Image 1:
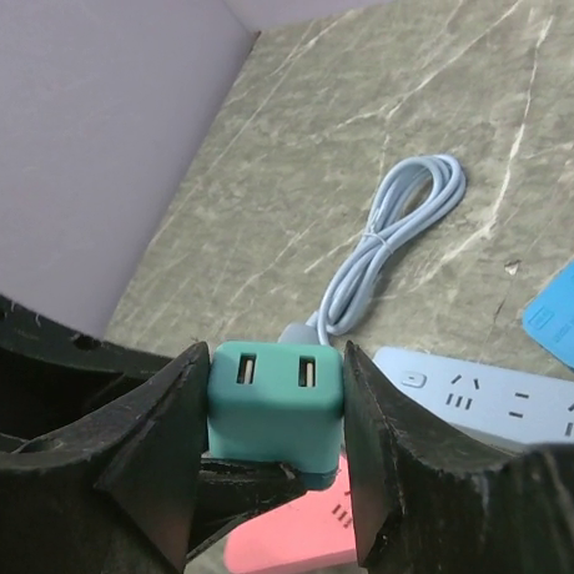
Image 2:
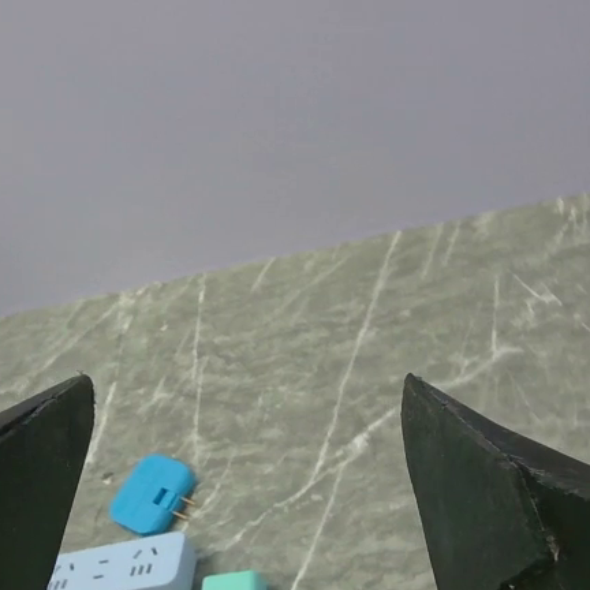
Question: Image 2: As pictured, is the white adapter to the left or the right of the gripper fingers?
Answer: left

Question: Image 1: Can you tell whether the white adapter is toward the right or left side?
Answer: right

